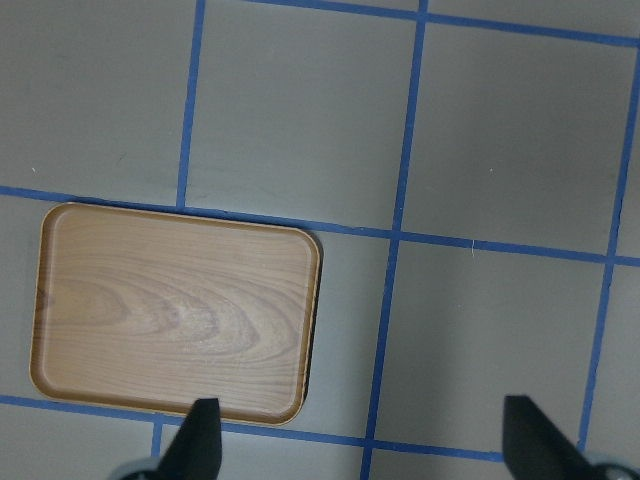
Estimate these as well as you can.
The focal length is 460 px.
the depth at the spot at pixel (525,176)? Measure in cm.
51 cm.
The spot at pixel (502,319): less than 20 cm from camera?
No.
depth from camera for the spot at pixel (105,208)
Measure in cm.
52 cm.
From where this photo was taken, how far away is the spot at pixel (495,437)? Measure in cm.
53 cm.
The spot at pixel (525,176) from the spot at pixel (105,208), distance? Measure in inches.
19 in.
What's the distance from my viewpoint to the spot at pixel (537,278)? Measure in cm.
52 cm.
